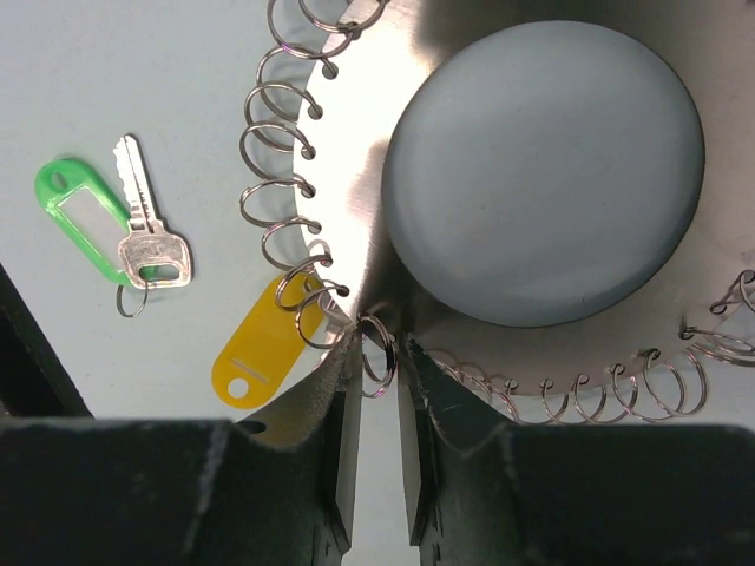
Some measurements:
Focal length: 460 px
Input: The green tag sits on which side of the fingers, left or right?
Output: Left.
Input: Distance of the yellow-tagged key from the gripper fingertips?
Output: About 3.7 centimetres.
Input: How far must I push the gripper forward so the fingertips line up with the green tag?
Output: About 4.4 centimetres.
